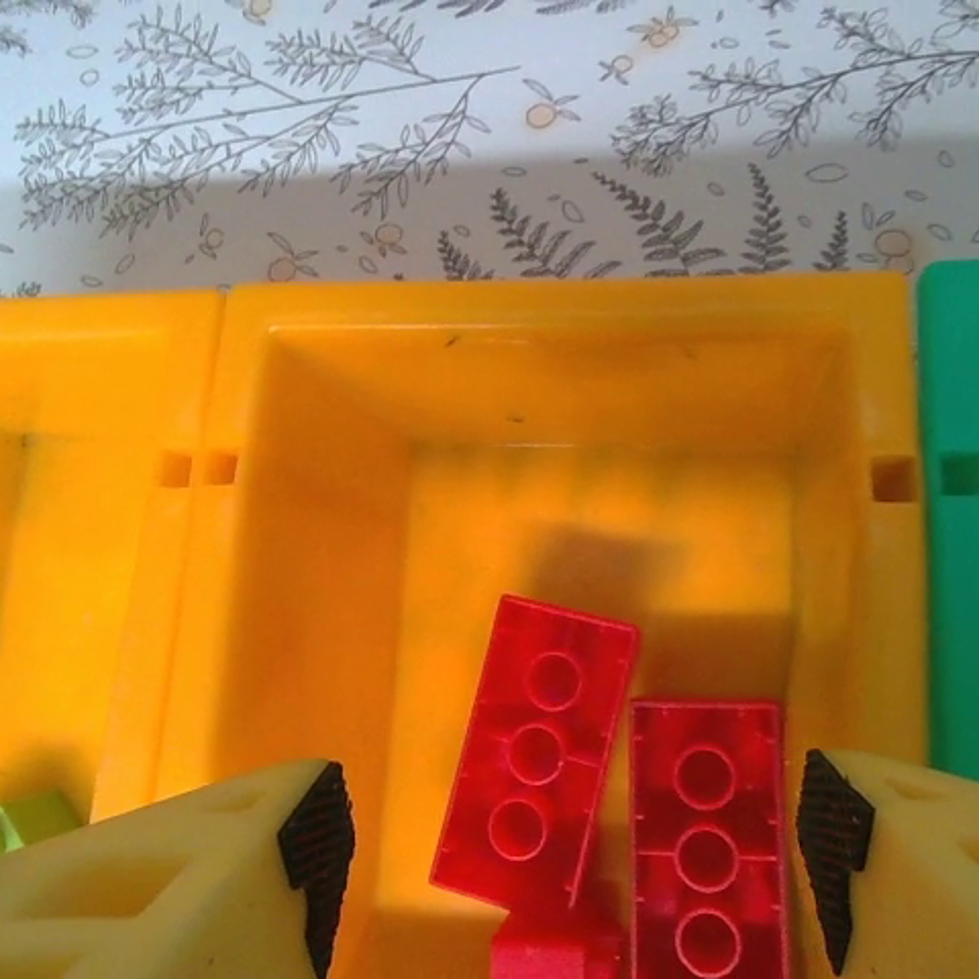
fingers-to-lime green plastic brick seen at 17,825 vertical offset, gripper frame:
0.085 m down.
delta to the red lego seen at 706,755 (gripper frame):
0.029 m to the right, 0.051 m down and 0.059 m forward.
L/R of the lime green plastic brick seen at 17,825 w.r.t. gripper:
Left.
